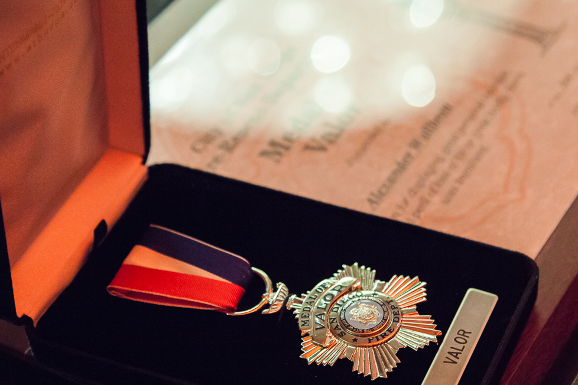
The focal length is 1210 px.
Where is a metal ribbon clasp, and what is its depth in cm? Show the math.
Position in the image: (267, 297)
Opposite edges: (226, 315), (282, 283)
Apparent size = sqrt((282 - 226)**2 + (315 - 283)**2) = 64 px
Physical size ~ 2.3 cm
Distance = focal length * physical size / apparent size = 1210 * 2.3 / 64 = 43.5 cm
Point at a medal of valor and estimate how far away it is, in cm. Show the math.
Position in the image: (318, 313)
Opposite edges: (124, 260), (435, 336)
Apparent size = sqrt((435 - 124)**2 + (336 - 260)**2) = 320 px
Physical size ~ 11.4 cm
Distance = focal length * physical size / apparent size = 1210 * 11.4 / 320 = 43.1 cm
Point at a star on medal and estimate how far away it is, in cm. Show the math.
Position in the image: (361, 319)
Opposite edges: (296, 319), (432, 320)
Apparent size = sqrt((432 - 296)**2 + (320 - 319)**2) = 136 px
Physical size ~ 4.8 cm
Distance = focal length * physical size / apparent size = 1210 * 4.8 / 136 = 42.7 cm
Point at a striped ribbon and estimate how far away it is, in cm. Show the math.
Position in the image: (181, 273)
Opposite edges: (120, 266), (248, 280)
Apparent size = sqrt((248 - 120)**2 + (280 - 266)**2) = 129 px
Physical size ~ 4.6 cm
Distance = focal length * physical size / apparent size = 1210 * 4.6 / 129 = 43.1 cm
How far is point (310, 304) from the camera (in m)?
0.434
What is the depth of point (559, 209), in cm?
50.1
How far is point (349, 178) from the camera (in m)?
0.516
